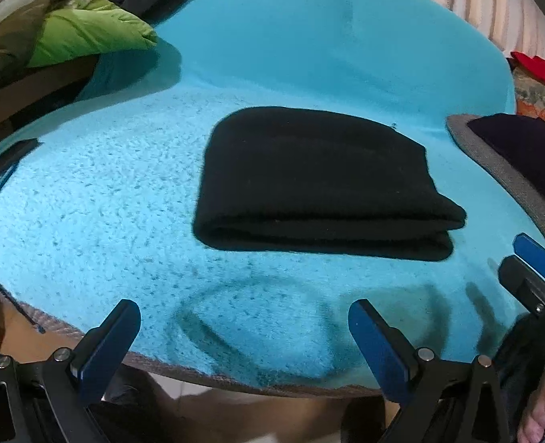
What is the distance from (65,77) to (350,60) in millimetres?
716

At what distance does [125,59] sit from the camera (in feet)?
1.56

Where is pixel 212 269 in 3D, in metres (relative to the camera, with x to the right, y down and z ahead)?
(-0.039, 0.032, 0.157)

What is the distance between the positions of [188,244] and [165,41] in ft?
2.05

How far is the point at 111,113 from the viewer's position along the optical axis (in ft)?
1.18

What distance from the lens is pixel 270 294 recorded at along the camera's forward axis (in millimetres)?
154

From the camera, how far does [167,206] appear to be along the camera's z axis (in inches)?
7.54

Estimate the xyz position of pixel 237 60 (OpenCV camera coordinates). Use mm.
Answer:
(-77, -412, 534)

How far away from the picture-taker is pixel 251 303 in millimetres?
147

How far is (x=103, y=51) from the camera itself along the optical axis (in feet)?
1.15

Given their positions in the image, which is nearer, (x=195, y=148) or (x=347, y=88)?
(x=195, y=148)

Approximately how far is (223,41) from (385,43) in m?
0.44

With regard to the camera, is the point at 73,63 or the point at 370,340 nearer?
the point at 370,340

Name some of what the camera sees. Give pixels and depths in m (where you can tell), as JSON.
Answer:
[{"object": "black pants", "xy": [320, 183]}, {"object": "turquoise fleece-covered sofa seat", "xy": [104, 216], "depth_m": 0.171}]

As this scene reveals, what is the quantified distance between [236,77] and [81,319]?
62.2cm

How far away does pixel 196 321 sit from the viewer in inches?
5.20

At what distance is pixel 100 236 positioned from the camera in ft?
0.51

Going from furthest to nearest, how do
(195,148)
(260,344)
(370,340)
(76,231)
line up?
(195,148), (76,231), (260,344), (370,340)
